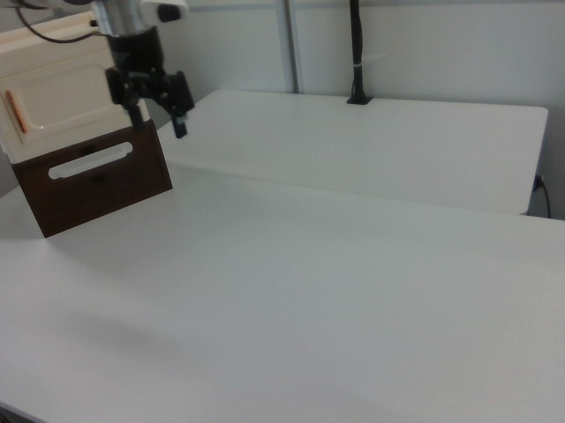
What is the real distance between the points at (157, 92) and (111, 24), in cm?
11.7
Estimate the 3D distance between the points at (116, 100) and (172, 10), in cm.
19.4
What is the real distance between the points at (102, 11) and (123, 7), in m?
0.031
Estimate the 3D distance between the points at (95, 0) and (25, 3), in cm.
9.0
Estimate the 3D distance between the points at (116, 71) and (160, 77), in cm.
9.6
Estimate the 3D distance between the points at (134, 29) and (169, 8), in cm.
5.7
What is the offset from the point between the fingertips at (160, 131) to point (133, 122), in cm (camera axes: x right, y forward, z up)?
-4.5, 0.6, 1.6
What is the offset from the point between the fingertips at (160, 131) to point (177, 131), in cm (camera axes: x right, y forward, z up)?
3.6, -3.5, -0.5
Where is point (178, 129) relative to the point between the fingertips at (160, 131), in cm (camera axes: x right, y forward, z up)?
3.7, -3.5, -0.2
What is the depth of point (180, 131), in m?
0.846
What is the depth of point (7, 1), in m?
0.699
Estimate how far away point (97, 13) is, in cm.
75.0
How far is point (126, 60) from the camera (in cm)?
78.0
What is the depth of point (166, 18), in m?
0.765
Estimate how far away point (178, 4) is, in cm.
76.1
